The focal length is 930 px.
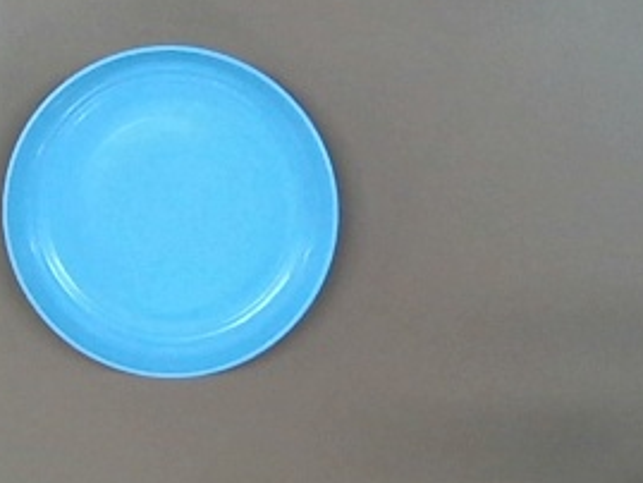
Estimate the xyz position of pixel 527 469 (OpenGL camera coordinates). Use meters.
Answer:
(0.132, -0.149, -0.618)

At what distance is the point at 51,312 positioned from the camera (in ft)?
1.814

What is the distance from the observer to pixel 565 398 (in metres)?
0.613

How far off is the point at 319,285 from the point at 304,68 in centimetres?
13.2

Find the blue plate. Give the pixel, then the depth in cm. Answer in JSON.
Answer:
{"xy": [170, 214], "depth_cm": 56.1}

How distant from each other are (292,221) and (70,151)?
14.1 cm

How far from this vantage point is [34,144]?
53.7 centimetres

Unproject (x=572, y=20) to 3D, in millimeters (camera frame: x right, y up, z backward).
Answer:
(150, 133, -575)

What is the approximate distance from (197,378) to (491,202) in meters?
0.215

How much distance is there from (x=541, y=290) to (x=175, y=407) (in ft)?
0.798

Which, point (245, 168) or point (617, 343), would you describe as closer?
point (245, 168)

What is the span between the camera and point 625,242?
600 millimetres

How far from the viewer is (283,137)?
0.556m

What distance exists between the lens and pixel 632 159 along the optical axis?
1.943 ft

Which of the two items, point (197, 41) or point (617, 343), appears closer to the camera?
point (197, 41)

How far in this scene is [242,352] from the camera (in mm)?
566

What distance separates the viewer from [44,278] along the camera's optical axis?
0.553 metres
